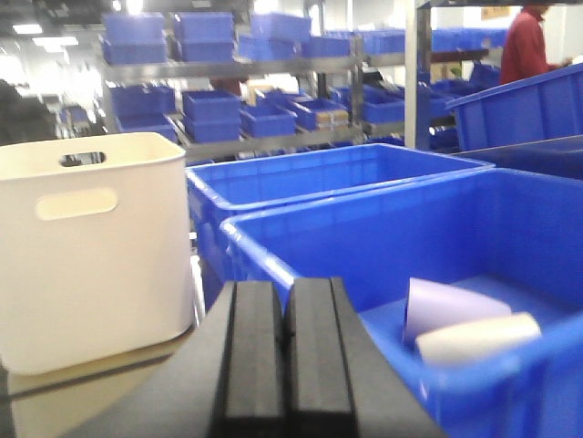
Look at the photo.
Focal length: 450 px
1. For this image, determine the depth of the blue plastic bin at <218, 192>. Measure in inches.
approx. 32.5 inches
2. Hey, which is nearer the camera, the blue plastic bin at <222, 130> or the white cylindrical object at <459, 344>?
the white cylindrical object
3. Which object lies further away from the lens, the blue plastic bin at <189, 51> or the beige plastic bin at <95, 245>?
the blue plastic bin
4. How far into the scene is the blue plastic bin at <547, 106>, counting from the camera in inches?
approx. 31.4 inches
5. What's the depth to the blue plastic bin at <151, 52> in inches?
approx. 94.1 inches
